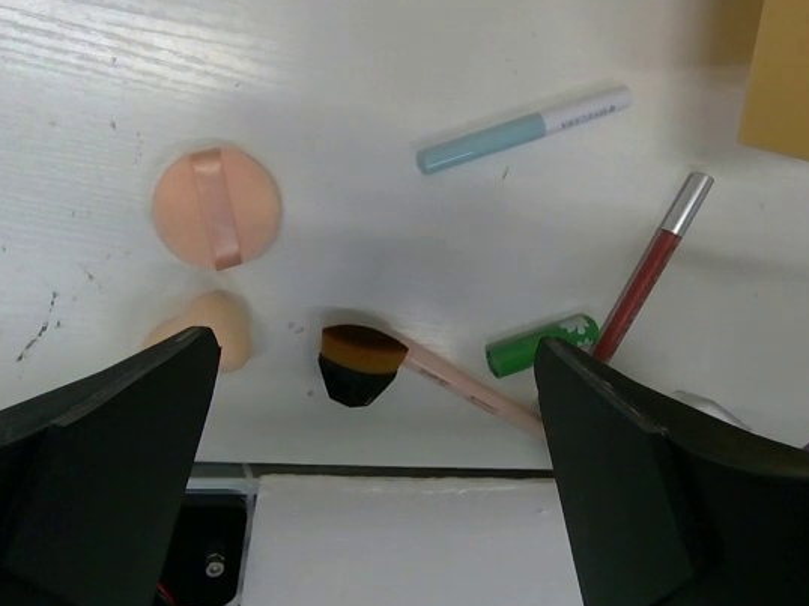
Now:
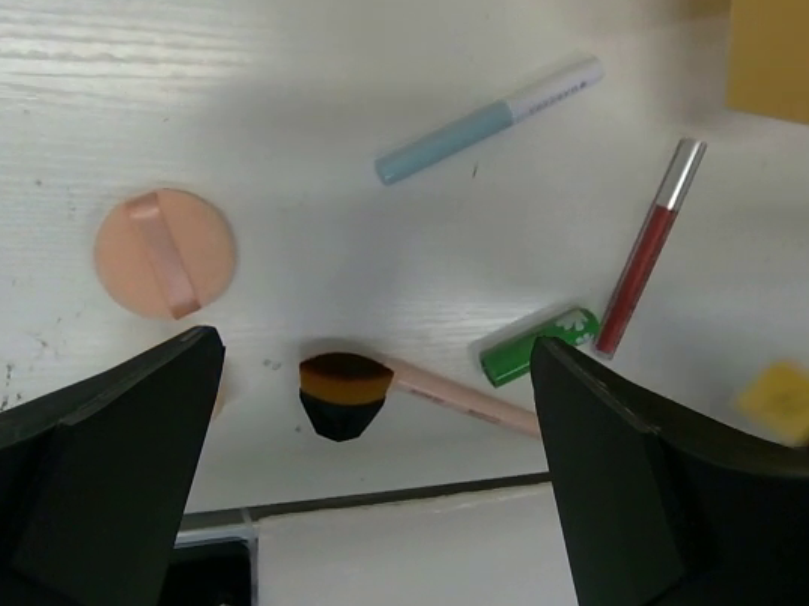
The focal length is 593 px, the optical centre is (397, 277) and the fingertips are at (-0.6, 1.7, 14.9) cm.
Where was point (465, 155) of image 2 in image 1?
[499, 158]
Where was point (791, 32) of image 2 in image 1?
[805, 79]
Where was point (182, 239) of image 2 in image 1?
[236, 197]
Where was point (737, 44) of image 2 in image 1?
[756, 85]
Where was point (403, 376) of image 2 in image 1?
[415, 355]
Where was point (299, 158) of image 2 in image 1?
[351, 139]
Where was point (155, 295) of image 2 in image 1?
[203, 245]
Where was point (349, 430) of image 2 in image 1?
[361, 397]
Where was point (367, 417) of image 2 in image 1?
[379, 387]
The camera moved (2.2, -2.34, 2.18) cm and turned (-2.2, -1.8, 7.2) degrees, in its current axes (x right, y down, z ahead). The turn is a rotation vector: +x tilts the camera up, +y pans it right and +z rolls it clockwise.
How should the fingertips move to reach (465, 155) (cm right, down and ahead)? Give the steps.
In image 1: (499, 158)
Lens distortion: small
Without the rotation = (499, 158) rotated by (2.2, 1.8, -7.2) degrees = (502, 120)
Disparity in x = 502 - 465 = 37 px
Pixels from centre = 502 - 397 = 105 px
Depth = (focal length * move right - pixels from centre * move ahead) / disparity = (593 * 2.2 - 105 * 2.18) / 37 = (1304.6 - 228.9) / 37 = 1075.7 / 37 = 29.1 cm
Right of the camera = (x - centre x) * depth / focal length = (465 - 397) * 29.1 / 593 = 3.3 cm
Down from the camera = (y - centre y) * depth / focal length = (155 - 277) * 29.1 / 593 = -6.0 cm
Offset = (right, down, depth) - fingertips = (3.3, -6.0, 29.1) - (-0.6, 1.7, 14.9) = (3.9, -7.7, 14.2) cm
Would closing now pinch that exact spot? no
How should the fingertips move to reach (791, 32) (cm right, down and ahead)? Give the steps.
In image 1: (805, 79)
Lens distortion: small
Without the rotation = (805, 79) rotated by (2.2, 1.8, -7.2) degrees = (809, -4)
Disparity in y = -4 - 32 = -36 px
Pixels from centre = -4 - 277 = -281 px
Depth = (focal length * move down - pixels from centre * move ahead) / disparity = (593 * (-2.34) - (-281) * 2.18) / (-36) = (-1387.62 - (-612.58)) / (-36) = -775.04 / (-36) = 21.5 cm
Right of the camera ~ 14.5 cm
Down from the camera ~ -9.1 cm
Offset = (right, down, depth) - fingertips = (14.5, -9.1, 21.5) - (-0.6, 1.7, 14.9) = (15.1, -10.8, 6.6) cm
Would closing now pinch that exact spot? no
